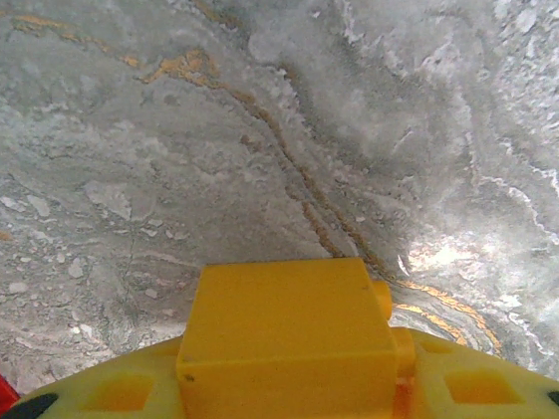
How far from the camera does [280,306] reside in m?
0.080

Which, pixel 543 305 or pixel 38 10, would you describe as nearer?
pixel 38 10

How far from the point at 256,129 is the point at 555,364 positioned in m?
0.111

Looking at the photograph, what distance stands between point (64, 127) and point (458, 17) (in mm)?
81

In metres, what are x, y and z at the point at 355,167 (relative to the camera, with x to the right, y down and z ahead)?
(0.017, -0.009, 0.085)

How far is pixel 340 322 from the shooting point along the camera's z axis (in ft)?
0.248

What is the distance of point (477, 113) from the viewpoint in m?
0.081

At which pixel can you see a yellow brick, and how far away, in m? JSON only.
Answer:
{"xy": [288, 351], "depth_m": 0.070}

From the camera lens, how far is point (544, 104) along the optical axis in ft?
0.263

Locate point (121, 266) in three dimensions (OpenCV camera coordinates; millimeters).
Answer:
(-38, 14, 94)

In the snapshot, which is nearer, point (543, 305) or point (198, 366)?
point (198, 366)

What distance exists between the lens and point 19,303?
0.322 ft

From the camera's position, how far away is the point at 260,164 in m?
0.085

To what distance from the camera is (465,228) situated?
0.303 feet

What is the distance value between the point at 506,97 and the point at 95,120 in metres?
0.085

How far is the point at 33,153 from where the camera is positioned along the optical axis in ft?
0.271

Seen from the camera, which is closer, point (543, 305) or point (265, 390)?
point (265, 390)

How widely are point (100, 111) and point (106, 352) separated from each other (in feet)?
0.211
